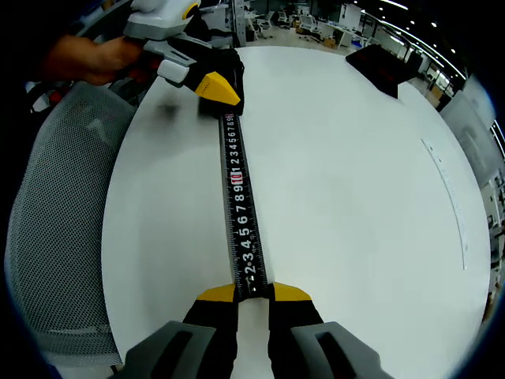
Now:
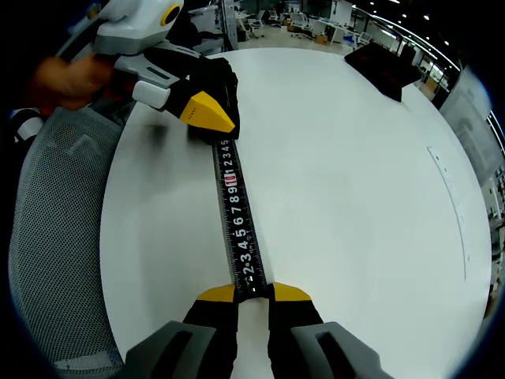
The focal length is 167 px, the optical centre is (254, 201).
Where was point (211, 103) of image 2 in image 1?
[221, 80]
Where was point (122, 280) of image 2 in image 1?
[121, 236]
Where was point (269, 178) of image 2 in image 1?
[267, 146]
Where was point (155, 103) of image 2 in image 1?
[176, 78]
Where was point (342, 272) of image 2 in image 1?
[332, 231]
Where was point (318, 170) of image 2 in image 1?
[311, 144]
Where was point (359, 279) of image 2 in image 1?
[350, 241]
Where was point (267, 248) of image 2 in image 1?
[261, 202]
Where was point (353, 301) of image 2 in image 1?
[345, 263]
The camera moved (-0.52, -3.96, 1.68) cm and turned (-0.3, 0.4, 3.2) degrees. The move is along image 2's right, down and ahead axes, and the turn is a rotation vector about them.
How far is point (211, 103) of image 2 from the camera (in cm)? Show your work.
Match in image 1: (221, 80)
Lens distortion: too large to triangulate
Depth by eye ≈ 12.9 cm
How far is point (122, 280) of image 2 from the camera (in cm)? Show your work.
Match in image 1: (121, 236)
Lens distortion: too large to triangulate
Depth by eye ≈ 12.4 cm
